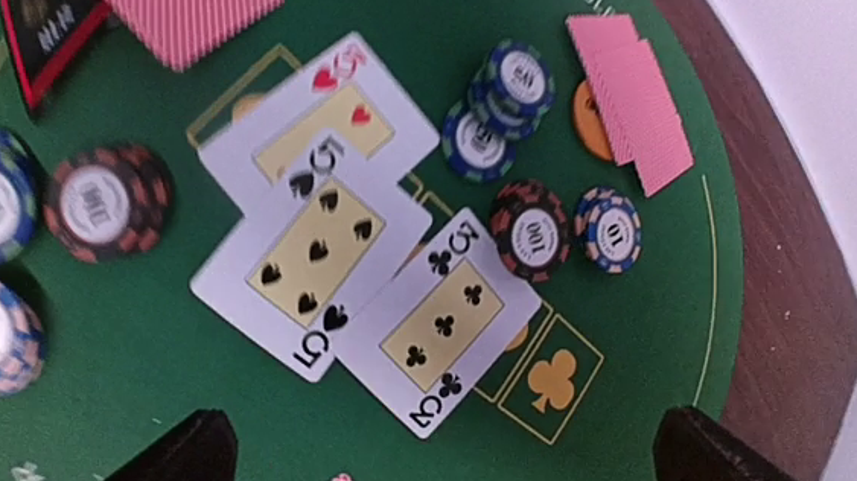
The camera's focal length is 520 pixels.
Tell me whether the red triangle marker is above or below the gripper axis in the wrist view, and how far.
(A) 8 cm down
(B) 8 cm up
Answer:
B
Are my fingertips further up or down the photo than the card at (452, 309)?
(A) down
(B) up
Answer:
A
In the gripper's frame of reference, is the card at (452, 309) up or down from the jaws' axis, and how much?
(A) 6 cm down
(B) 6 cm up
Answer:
A
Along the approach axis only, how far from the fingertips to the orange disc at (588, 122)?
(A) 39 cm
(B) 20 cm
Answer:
B
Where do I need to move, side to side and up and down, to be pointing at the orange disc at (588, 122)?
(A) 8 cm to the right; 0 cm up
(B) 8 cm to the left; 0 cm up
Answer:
A
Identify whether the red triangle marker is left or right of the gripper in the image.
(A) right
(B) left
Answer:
B
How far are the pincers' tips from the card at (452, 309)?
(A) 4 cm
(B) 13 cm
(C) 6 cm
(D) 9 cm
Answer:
B
